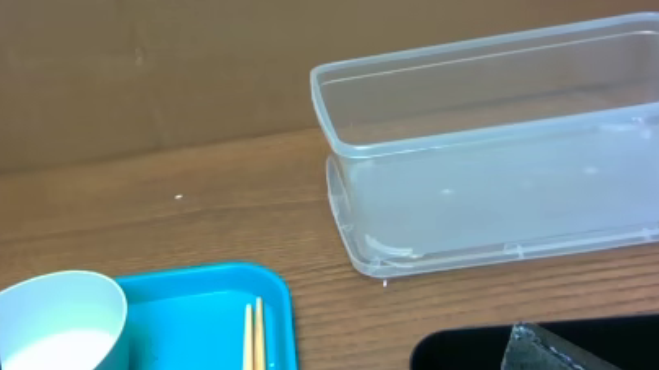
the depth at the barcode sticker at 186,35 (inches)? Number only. No barcode sticker in view
How far are pixel 314,362 and pixel 234,246 from each other (inches)? Number only. 5.7
Depth to the tub at 547,144, please. Use inches. Number only. 13.9
